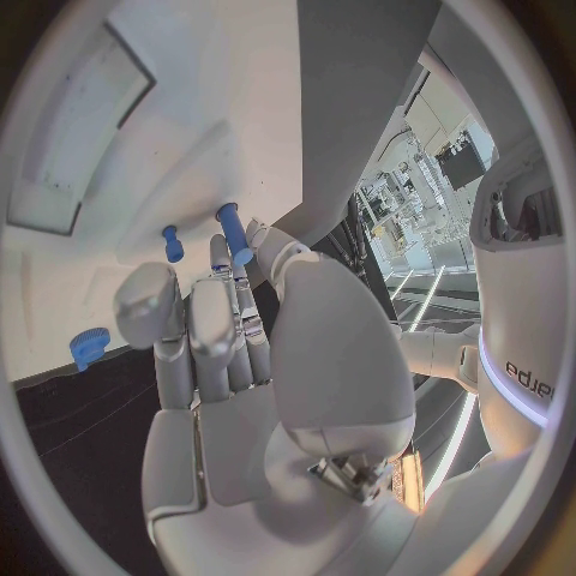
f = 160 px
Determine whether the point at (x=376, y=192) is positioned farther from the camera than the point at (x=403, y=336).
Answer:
Yes.
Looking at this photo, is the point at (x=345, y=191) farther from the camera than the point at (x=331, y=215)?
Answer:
No.
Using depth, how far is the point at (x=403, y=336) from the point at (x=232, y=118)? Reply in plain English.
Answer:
The direct distance between the point at (x=403, y=336) and the point at (x=232, y=118) works out to 50.2 centimetres.
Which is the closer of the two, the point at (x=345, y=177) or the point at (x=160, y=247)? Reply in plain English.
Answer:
Comparing the point at (x=345, y=177) with the point at (x=160, y=247), the nearer to the camera is the point at (x=160, y=247).
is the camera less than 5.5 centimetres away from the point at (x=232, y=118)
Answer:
No.
